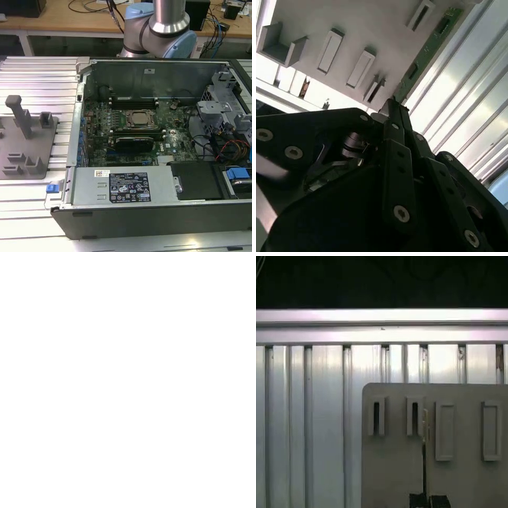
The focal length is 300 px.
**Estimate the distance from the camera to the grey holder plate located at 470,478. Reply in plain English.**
The distance between the lens and the grey holder plate located at 470,478 is 29.5 cm.

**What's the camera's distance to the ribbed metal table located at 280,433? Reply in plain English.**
The range from the camera to the ribbed metal table located at 280,433 is 31.8 cm.

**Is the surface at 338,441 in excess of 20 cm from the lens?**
Yep

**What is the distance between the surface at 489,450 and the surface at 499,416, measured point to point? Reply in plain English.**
A string stretched from the surface at 489,450 to the surface at 499,416 would measure 3.5 cm.

